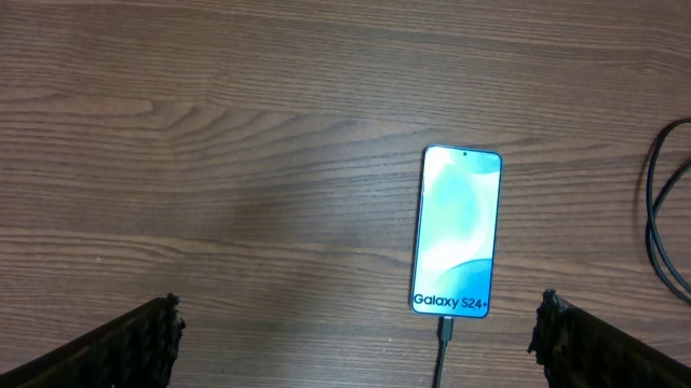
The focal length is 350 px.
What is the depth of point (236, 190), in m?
0.320
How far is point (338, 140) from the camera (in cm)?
32.9
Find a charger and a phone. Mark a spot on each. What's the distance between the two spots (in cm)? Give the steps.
Charger: pixel (443, 336), depth ≈ 32.5 cm
Phone: pixel (459, 231), depth ≈ 32.8 cm
Offset across the image ≈ 9.9 cm
Depth offset = 32.8 - 32.5 = 0.3 cm
Total distance = √(offset across the image² + depth offset²) = √(9.9² + 0.3²) = 9.9 cm
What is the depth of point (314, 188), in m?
0.326
